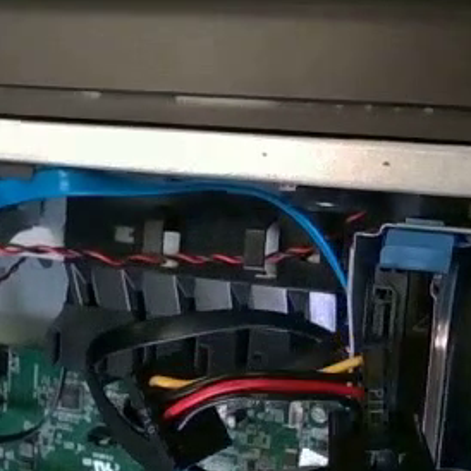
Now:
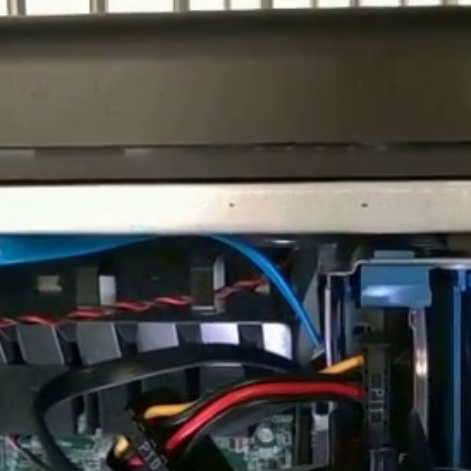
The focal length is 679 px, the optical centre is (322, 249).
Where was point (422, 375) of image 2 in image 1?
[440, 349]
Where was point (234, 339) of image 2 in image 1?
[283, 305]
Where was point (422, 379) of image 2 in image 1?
[439, 353]
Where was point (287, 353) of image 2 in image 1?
[332, 325]
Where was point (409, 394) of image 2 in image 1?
[424, 370]
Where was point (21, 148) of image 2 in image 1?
[90, 90]
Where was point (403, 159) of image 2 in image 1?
[427, 121]
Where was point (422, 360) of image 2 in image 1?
[442, 333]
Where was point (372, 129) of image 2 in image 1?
[399, 91]
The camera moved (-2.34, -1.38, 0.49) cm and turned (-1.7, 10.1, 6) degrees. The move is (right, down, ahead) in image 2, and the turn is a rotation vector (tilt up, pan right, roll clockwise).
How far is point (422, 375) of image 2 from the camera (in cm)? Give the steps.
Match in image 1: (440, 349)
Lens distortion: small
Without the rotation = (440, 349) rotated by (1.7, -10.1, -6) degrees = (328, 321)
Disparity in x = 328 - 422 = -94 px
Pixels from centre = 328 - 322 = 6 px
Depth = (focal length * move right - pixels from centre * move ahead) / disparity = (679 * (-2.34) - 6 * 0.49) / (-94) = (-1588.86 - 2.94) / (-94) = -1591.8 / (-94) = 16.9 cm
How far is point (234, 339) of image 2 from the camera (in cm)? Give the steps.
Match in image 1: (283, 305)
Lens distortion: small
Without the rotation = (283, 305) rotated by (1.7, -10.1, -6) degrees = (166, 296)
Disparity in x = 166 - 234 = -68 px
Pixels from centre = 166 - 322 = -156 px
Depth = (focal length * move right - pixels from centre * move ahead) / disparity = (679 * (-2.34) - (-156) * 0.49) / (-68) = (-1588.86 - (-76.44)) / (-68) = -1512.42 / (-68) = 22.2 cm
